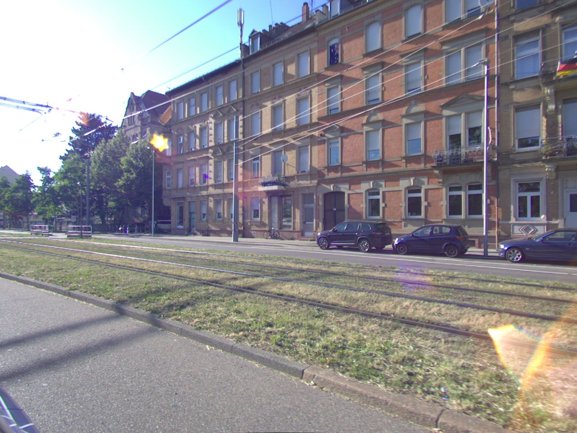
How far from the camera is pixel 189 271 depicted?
981cm

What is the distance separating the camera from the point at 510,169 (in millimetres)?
18878

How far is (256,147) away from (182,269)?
22.8 meters

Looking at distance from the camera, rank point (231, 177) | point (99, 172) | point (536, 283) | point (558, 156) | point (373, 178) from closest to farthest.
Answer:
point (536, 283)
point (558, 156)
point (373, 178)
point (231, 177)
point (99, 172)

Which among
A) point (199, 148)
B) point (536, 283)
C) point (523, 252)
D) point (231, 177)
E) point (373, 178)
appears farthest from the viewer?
point (199, 148)

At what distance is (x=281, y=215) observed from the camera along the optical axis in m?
30.0

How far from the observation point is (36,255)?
1479 cm

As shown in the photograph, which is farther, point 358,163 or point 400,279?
point 358,163

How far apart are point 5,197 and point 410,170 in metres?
86.9

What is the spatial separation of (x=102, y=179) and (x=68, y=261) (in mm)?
42264

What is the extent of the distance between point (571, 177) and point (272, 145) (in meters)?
20.1

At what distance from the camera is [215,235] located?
35.3 meters

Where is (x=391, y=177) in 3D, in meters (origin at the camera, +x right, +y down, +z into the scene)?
(6.68, -2.43, 23.36)

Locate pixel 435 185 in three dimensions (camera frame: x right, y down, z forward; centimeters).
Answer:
(872, -178, 2153)

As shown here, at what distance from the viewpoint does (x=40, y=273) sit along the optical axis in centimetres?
942

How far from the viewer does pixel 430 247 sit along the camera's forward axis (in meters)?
17.3

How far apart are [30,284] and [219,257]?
6617 millimetres

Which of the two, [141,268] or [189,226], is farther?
[189,226]

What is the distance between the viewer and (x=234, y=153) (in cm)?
2832

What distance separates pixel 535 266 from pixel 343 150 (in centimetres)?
1437

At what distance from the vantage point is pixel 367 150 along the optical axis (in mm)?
24752

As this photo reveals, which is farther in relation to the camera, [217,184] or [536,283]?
[217,184]

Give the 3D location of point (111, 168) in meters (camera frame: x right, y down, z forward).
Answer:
(-25.19, -6.65, 50.92)
